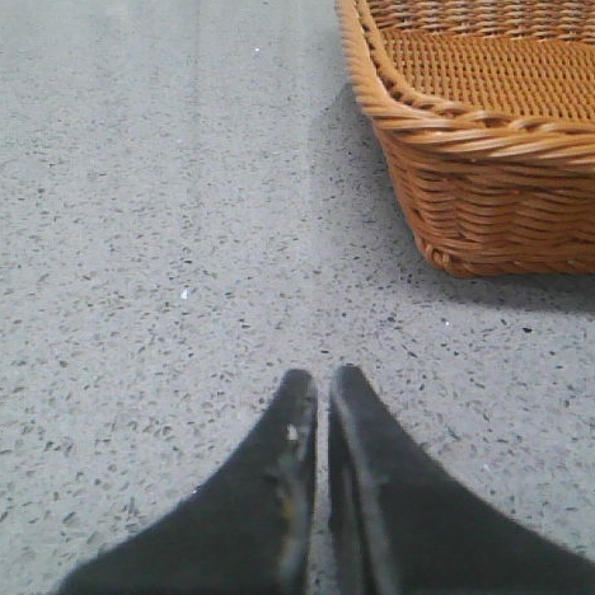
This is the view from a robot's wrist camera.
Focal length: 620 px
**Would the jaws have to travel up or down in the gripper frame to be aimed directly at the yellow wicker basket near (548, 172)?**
Up

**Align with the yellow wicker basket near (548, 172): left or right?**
Right

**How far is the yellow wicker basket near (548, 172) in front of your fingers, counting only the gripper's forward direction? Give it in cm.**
~7.3 centimeters

